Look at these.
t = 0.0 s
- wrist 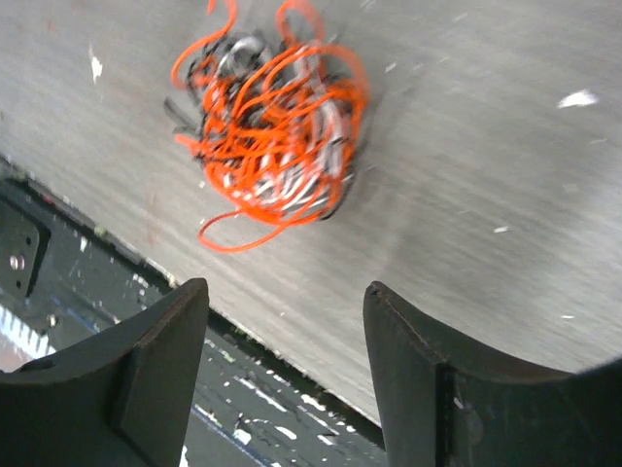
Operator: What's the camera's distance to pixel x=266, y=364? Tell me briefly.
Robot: Estimated at 0.263 meters.
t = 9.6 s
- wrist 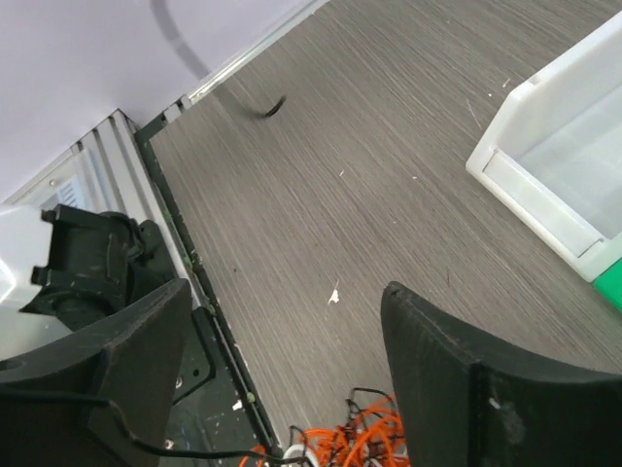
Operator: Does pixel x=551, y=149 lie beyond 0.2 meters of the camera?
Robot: Yes.
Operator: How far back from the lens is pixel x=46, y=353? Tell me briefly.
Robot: Depth: 0.081 meters.
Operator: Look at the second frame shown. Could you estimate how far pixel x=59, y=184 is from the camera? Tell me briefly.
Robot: Depth: 0.558 meters.
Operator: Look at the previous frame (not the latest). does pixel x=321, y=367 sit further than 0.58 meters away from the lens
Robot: No.
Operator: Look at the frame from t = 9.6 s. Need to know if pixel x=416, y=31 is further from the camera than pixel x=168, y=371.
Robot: Yes.
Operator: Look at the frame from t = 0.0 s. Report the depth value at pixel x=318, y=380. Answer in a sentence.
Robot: The depth is 0.250 meters.
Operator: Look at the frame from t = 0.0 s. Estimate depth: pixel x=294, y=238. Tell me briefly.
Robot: Close to 0.242 meters.
